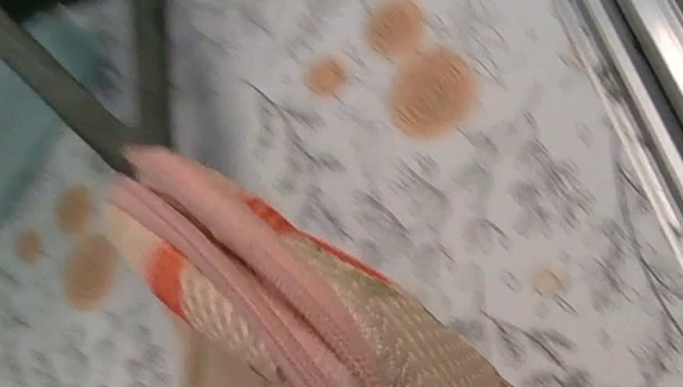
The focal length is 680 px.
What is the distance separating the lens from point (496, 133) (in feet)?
0.888

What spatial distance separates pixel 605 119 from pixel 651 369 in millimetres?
92

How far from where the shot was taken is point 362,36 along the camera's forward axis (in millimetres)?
316

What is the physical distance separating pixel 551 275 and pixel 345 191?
0.097 m

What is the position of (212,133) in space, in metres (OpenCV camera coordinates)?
(-0.064, -0.030, 0.344)

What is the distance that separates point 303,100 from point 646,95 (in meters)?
0.151

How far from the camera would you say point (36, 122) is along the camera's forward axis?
384mm

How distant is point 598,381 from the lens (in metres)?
0.227

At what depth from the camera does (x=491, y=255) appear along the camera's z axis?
0.257 meters

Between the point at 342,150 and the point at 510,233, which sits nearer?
the point at 510,233

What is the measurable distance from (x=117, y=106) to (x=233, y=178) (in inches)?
3.95

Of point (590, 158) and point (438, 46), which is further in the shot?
point (438, 46)

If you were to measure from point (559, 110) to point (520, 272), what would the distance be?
65 millimetres

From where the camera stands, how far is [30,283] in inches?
14.95

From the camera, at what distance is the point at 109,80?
1.287 ft

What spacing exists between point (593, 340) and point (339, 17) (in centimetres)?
18.7

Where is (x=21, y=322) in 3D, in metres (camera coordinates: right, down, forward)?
(-0.177, 0.071, 0.374)

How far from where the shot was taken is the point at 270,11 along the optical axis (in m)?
0.348

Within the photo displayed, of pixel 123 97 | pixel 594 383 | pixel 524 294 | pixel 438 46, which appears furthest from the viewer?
pixel 123 97

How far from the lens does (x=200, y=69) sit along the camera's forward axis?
36.1 centimetres

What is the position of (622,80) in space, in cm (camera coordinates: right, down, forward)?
(10.7, -4.3, 25.4)

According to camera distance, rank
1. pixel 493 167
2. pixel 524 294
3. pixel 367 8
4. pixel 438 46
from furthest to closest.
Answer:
pixel 367 8, pixel 438 46, pixel 493 167, pixel 524 294

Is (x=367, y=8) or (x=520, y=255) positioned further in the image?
(x=367, y=8)
